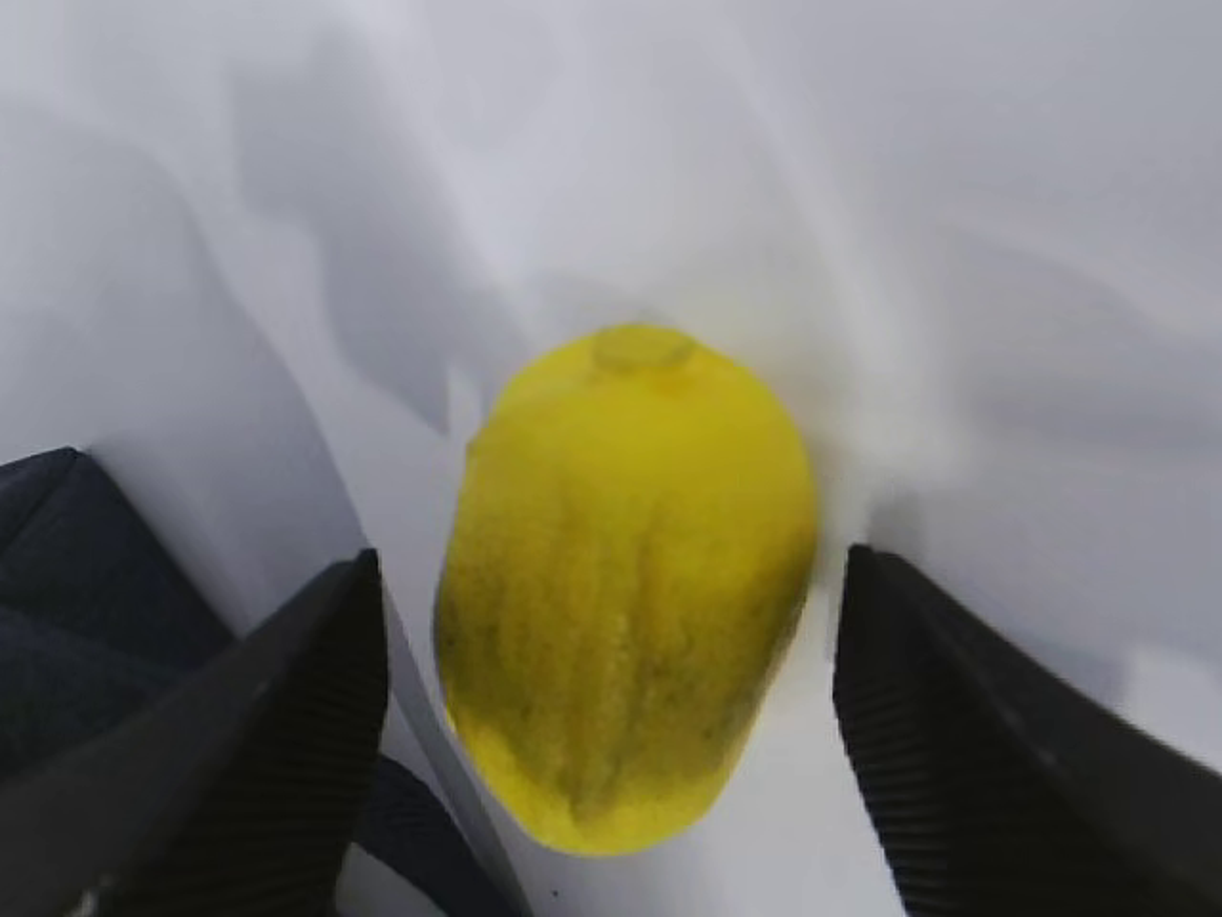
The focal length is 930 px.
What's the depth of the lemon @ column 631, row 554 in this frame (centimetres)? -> 9.8 centimetres
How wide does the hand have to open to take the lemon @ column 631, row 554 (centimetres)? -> 4.3 centimetres
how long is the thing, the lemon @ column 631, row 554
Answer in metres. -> 0.063 metres
